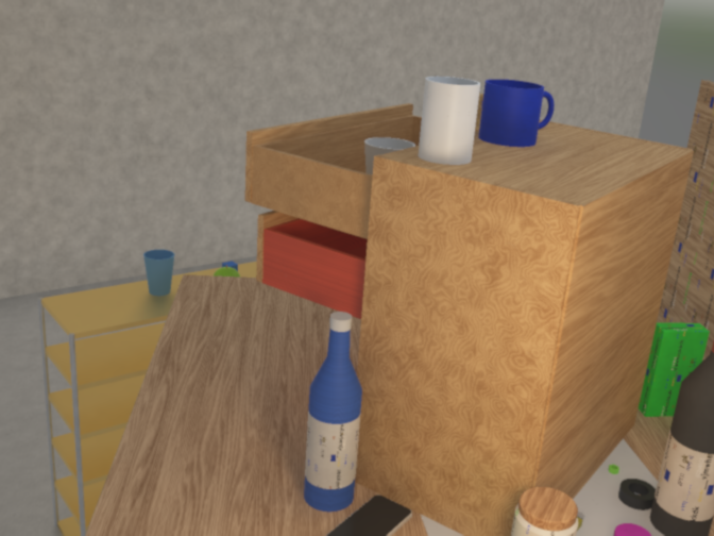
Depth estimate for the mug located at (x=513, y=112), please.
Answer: 1.23 m
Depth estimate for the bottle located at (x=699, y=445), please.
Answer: 1.16 m
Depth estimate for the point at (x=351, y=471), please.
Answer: 1.23 m
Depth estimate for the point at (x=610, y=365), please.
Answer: 1.26 m
